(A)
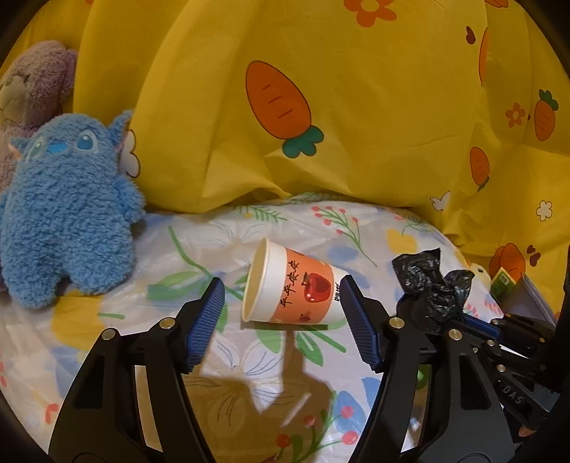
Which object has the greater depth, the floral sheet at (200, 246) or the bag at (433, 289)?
the floral sheet
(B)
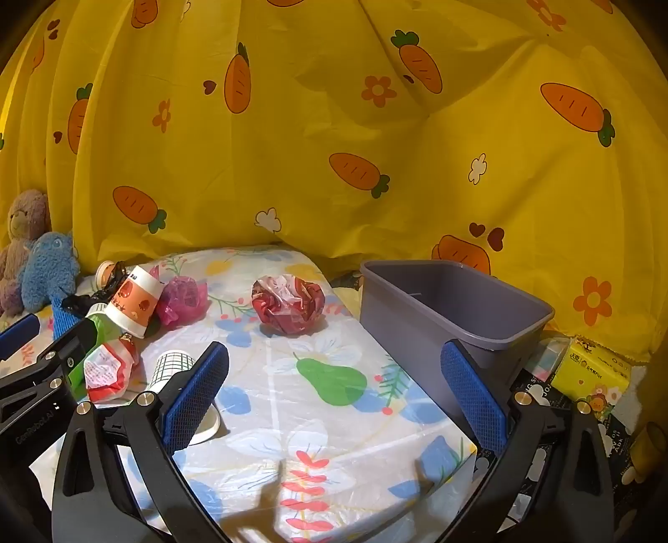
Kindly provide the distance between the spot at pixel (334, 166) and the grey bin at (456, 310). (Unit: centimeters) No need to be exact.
43cm
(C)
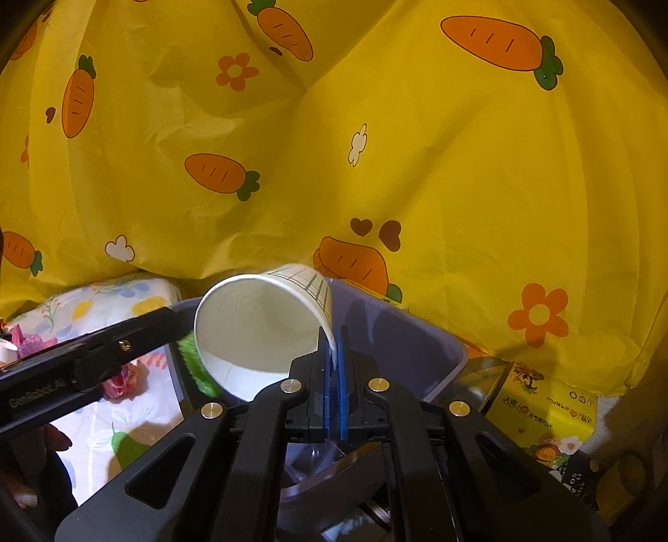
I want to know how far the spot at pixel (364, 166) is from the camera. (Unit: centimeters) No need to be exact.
37cm
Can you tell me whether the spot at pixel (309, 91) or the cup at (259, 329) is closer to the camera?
the cup at (259, 329)
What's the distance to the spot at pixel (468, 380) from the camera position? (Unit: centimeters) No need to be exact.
26cm
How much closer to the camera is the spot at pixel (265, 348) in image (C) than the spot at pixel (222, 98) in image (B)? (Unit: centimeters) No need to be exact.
24cm
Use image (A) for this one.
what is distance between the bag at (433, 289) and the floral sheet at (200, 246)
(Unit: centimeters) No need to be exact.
23cm
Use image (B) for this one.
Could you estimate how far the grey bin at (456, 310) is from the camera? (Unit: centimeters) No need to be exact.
45cm
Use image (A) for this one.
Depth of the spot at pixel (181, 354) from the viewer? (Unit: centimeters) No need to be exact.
6cm
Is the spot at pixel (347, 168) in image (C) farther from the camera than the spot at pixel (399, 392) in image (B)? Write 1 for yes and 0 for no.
1
